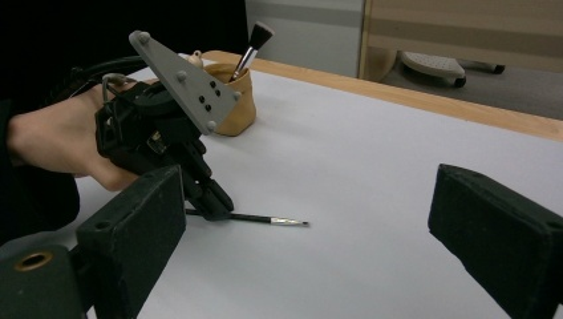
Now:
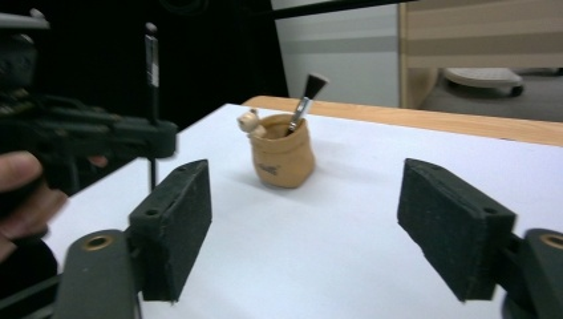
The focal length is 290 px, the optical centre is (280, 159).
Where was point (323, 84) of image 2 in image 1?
[269, 36]
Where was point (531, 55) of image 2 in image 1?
[474, 49]
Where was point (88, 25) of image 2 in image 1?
out of view
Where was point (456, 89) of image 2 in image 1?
[410, 75]
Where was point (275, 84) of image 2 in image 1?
[236, 43]
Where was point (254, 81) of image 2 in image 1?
[215, 39]
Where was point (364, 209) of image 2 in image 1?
[295, 159]
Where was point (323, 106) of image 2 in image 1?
[274, 67]
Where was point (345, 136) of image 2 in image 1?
[291, 94]
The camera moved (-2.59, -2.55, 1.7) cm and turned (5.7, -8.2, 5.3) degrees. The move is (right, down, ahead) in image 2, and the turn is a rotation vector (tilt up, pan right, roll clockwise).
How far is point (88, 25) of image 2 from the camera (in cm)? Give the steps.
Match in image 1: out of view, so can't triangulate
Depth by eye: about 113.5 cm
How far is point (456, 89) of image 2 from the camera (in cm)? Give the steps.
Match in image 1: (410, 75)
Lens distortion: small
Without the rotation = (410, 75) rotated by (-5.7, 8.2, -5.3) degrees = (451, 86)
Shift in x = 451 - 456 = -5 px, too small to triangulate
Depth by eye: about 177.3 cm
